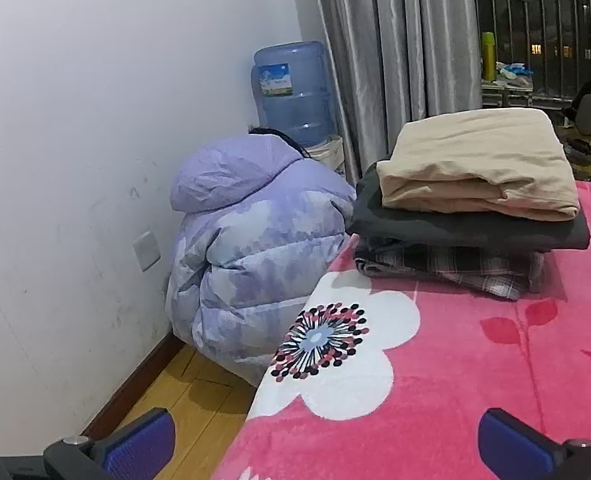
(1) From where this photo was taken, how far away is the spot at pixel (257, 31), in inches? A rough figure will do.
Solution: 65 in
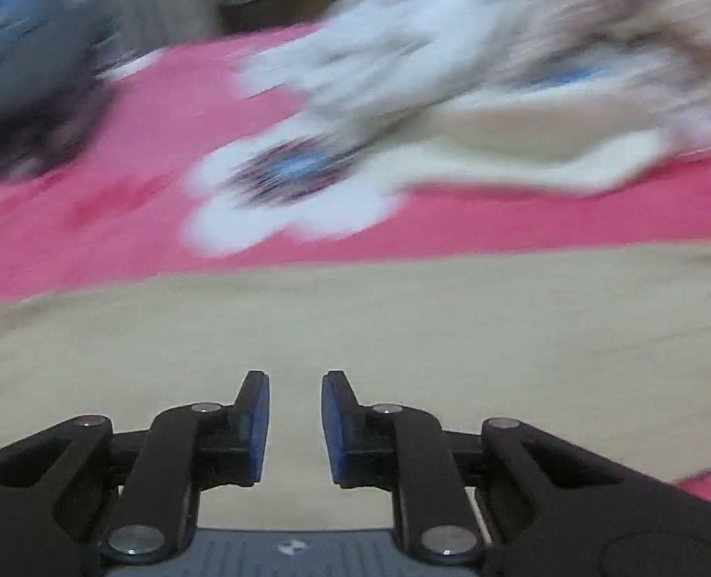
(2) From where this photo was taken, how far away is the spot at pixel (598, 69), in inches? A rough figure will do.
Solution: 16 in
